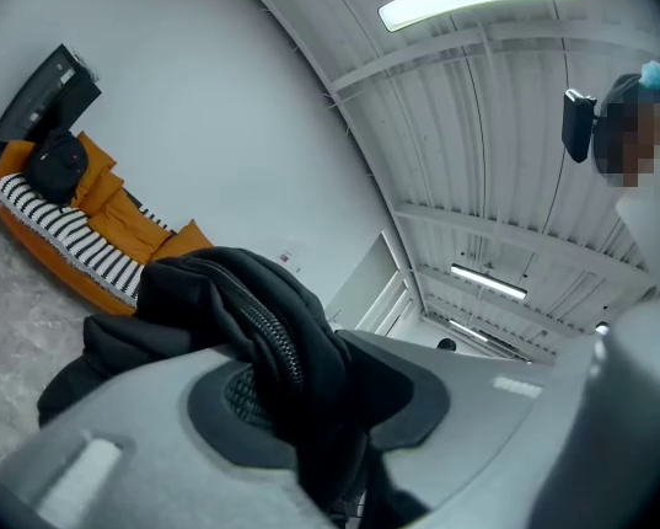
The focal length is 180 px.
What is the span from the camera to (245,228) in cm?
48.3

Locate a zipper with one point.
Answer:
(278, 341)

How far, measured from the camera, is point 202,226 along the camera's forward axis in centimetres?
42.5

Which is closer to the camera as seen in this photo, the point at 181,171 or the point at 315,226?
the point at 181,171

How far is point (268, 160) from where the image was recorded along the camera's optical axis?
0.433m

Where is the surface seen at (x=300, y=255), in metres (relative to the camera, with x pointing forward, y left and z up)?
(0.605, 0.097, 0.030)

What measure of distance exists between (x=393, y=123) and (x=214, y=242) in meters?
0.712

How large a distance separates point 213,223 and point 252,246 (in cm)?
13.0

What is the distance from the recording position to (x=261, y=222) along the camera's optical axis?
0.498 metres

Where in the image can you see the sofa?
(82, 230)

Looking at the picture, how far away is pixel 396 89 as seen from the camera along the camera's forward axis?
1.564ft

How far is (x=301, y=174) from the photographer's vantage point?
19.42 inches

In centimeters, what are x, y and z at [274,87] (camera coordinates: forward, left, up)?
(34.9, 14.0, 46.2)

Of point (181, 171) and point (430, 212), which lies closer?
point (181, 171)

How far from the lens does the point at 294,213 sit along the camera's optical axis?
53.6 cm

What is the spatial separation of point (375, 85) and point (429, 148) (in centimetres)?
34.7

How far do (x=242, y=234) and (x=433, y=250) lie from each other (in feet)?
2.962

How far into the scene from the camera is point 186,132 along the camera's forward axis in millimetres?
309
